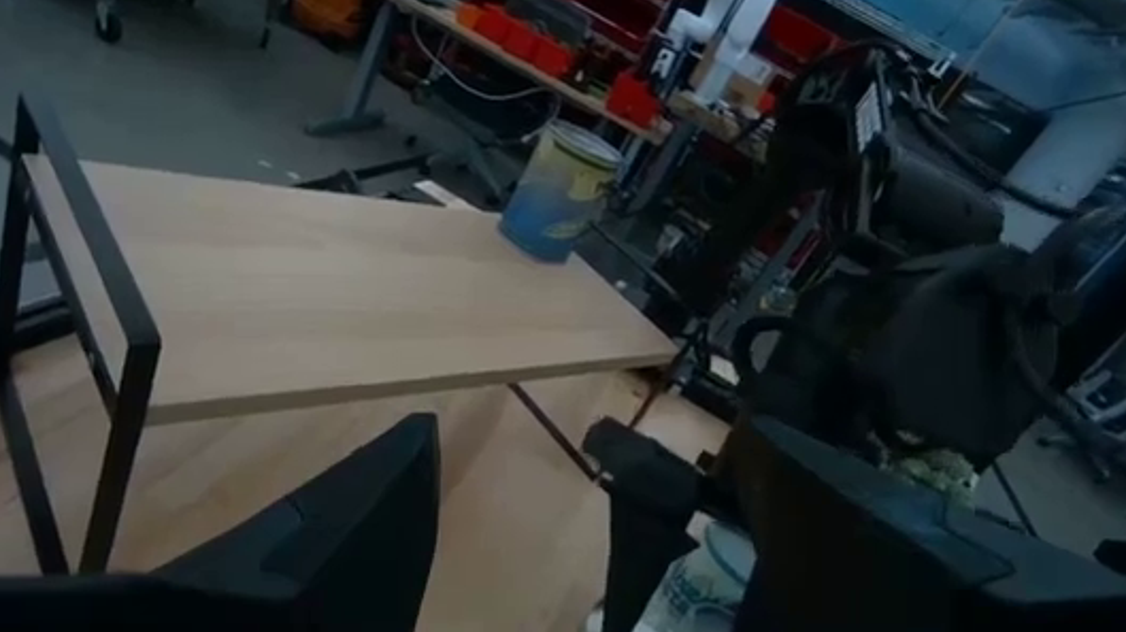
Estimate the can located at 571,167's real width, not how big it looks in the image. (Unit: mm) Format: JSON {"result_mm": 64}
The can located at 571,167, length end to end (mm)? Format: JSON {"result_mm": 103}
